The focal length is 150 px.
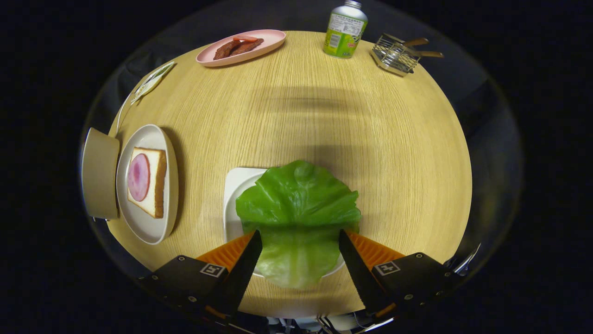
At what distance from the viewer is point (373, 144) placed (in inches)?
6.92

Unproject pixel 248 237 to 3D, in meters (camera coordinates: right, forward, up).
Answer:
(-0.048, 0.122, -0.067)

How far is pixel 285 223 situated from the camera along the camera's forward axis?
13.1cm

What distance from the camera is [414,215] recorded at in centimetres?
16.3

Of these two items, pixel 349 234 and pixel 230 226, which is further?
pixel 230 226

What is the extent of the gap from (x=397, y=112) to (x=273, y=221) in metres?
0.243

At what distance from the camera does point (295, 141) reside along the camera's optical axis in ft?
0.571

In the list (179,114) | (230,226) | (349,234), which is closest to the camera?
(349,234)

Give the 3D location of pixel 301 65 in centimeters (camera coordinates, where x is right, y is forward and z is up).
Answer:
(0.0, 19.8, 21.1)

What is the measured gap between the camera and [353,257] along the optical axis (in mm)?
98

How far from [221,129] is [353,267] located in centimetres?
22.5

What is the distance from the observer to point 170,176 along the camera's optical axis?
0.427ft

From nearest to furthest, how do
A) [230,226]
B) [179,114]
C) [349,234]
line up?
[349,234], [230,226], [179,114]

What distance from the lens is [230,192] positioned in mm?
157

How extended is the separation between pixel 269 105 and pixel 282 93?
0.032 m

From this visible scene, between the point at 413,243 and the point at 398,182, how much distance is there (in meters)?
0.113

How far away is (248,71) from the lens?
0.192 meters

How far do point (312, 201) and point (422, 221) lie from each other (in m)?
0.181

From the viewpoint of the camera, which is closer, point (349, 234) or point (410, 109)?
point (349, 234)

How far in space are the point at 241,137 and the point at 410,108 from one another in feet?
0.905

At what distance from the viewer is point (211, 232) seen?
0.500 ft

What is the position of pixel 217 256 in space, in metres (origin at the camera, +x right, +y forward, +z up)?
(-0.062, 0.084, -0.071)

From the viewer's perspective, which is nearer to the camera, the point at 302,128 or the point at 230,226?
the point at 230,226
